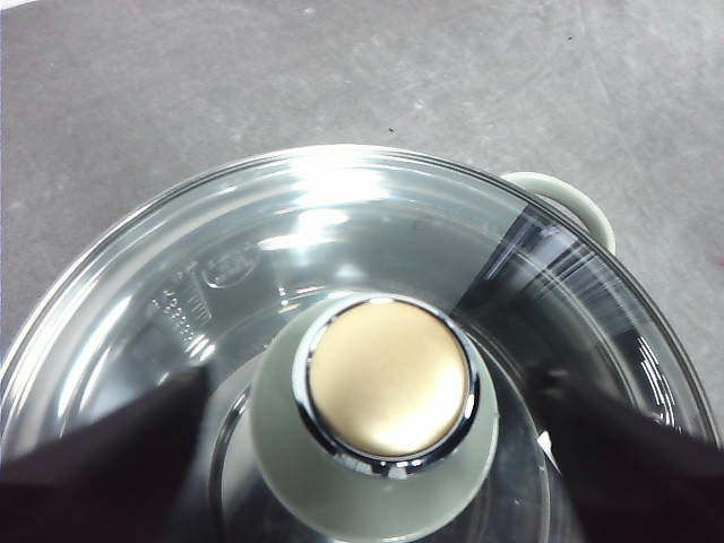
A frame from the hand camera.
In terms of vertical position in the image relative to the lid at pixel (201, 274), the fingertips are further down.
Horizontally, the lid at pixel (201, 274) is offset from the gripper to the left.
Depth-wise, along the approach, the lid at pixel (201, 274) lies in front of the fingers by 9 centimeters.
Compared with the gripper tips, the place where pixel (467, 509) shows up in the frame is lower.
